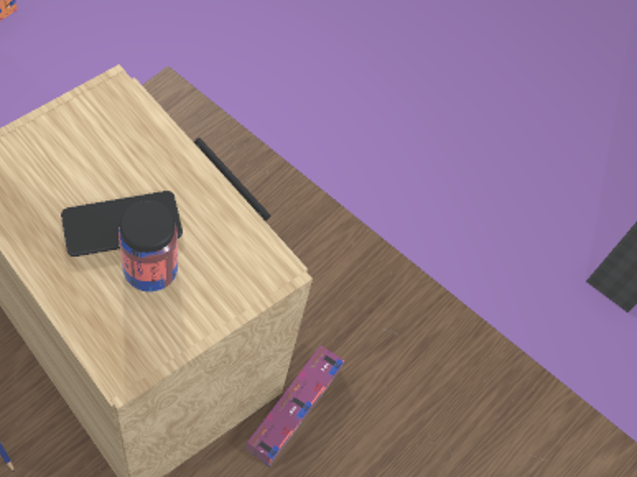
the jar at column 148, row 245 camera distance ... 0.94 meters.
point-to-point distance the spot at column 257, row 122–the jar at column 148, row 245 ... 1.87 meters.
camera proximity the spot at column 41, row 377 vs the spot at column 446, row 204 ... The spot at column 41, row 377.
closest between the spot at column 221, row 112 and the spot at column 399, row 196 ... The spot at column 221, row 112.
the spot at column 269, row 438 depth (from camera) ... 1.31 meters.
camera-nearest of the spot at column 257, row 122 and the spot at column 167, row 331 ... The spot at column 167, row 331.
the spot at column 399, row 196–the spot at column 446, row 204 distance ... 0.14 meters.
